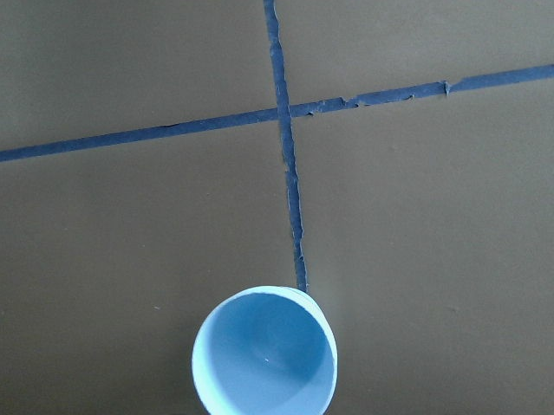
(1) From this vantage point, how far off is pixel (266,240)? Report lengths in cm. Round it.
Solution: Looks like 32 cm.
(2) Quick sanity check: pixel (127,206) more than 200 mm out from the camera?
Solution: yep
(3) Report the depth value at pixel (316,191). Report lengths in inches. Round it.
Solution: It's 12 in away.
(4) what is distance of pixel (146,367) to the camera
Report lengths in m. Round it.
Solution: I'd estimate 0.32 m.
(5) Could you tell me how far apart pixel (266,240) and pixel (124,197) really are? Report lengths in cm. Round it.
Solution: I get 13 cm.
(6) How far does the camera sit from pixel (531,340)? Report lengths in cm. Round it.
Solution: That's 28 cm.
